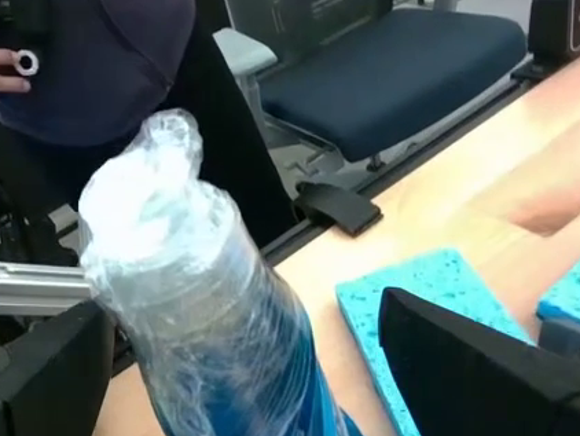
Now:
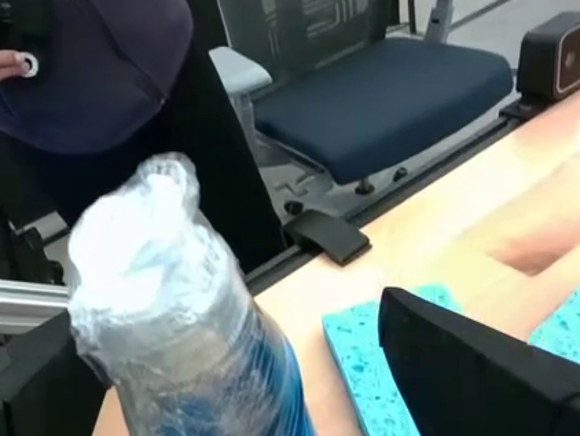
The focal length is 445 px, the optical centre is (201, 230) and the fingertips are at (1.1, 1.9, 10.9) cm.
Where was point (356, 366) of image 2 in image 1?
[371, 332]
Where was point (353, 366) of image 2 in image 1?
[368, 333]
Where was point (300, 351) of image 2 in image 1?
[314, 318]
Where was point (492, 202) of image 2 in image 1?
[505, 165]
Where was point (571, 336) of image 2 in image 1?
out of view
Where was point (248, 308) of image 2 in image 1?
[256, 262]
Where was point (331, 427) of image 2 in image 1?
[347, 390]
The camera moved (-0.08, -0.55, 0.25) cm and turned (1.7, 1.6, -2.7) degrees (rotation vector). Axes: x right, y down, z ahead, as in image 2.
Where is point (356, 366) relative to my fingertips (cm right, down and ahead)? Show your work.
Match in image 1: (371, 332)
Lens distortion: small
With the camera's turn undone = (371, 332) rotated by (-1.7, -1.6, 2.7) degrees = (353, 352)
Shift in y = 352 - 366 = -14 px
Pixels from centre = 352 - 230 = 122 px
Depth = (focal length × move down - pixels from centre × move ahead) / shift = (445 × (-0.55) - 122 × 0.25) / (-14) = (-244.75 - 30.5) / (-14) = -275.25 / (-14) = 19.7 cm
Right of the camera = (x - centre x) × depth / focal length = (356 - 201) × 19.7 / 445 = 6.9 cm
Down from the camera = (y - centre y) × depth / focal length = (366 - 230) × 19.7 / 445 = 6.0 cm
From the fingertips = (right, down, depth) - fingertips = (6.9, 6.0, 19.7) - (1.1, 1.9, 10.9) = (5.8, 4.1, 8.8) cm
Would closing now pinch that exact spot? no
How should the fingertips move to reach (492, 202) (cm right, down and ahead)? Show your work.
Match in image 1: (505, 165)
Lens distortion: small
With the camera's turn undone = (505, 165) rotated by (-1.7, -1.6, 2.7) degrees = (488, 193)
Shift in y = 193 - 202 = -9 px, too small to triangulate
Depth ≈ 26.4 cm
Right of the camera ≈ 17.5 cm
Down from the camera ≈ -1.6 cm
From the fingertips = (right, down, depth) - fingertips = (17.5, -1.6, 26.4) - (1.1, 1.9, 10.9) = (16.4, -3.5, 15.5) cm
Would closing now pinch that exact spot? no
